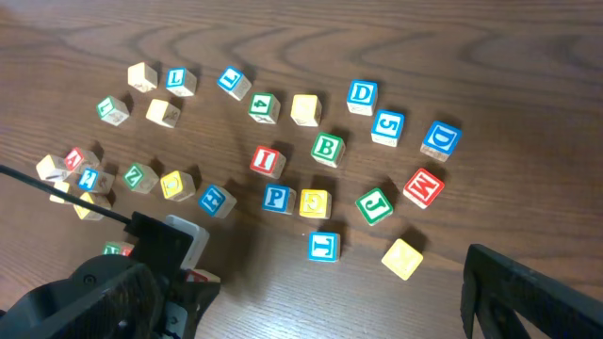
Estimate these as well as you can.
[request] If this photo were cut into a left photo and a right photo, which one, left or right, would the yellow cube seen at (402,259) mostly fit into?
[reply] right
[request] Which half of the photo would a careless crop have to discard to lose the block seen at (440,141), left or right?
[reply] right
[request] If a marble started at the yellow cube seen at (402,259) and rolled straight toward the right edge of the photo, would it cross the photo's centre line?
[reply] no
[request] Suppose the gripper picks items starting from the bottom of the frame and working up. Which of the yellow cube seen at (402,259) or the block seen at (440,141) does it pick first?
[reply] the yellow cube
